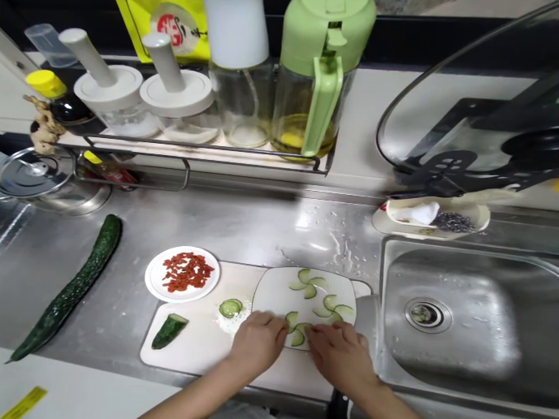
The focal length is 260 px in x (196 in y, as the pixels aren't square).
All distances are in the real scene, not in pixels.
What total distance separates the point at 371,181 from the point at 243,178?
0.899ft

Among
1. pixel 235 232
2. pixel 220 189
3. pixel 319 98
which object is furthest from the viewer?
pixel 220 189

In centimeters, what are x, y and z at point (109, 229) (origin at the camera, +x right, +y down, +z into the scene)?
(-37.2, 5.8, 52.3)

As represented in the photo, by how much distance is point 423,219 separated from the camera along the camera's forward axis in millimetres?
514

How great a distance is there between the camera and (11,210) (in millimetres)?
588

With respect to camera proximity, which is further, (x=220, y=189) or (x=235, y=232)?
(x=220, y=189)

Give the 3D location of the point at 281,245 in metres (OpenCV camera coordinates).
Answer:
(0.003, 0.104, 0.549)

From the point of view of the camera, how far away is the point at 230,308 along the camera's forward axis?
0.461 m

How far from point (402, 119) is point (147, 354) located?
0.646 meters

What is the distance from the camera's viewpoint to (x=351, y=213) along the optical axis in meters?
0.601

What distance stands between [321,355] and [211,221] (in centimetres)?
40.0

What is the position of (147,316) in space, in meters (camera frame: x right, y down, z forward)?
(-0.258, 0.277, 0.453)

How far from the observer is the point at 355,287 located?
0.492 m

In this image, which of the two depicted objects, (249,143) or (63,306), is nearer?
(249,143)

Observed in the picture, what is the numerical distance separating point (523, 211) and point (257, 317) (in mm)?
586

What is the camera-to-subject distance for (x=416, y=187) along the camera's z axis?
452 millimetres

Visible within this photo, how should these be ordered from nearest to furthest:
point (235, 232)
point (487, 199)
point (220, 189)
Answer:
1. point (487, 199)
2. point (235, 232)
3. point (220, 189)

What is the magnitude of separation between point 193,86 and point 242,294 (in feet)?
1.431

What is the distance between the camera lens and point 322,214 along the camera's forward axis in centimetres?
59.9

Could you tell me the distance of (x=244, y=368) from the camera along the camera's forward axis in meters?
0.325

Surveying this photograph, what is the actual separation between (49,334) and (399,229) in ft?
2.419

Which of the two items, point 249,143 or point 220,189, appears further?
point 220,189

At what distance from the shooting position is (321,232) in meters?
0.573
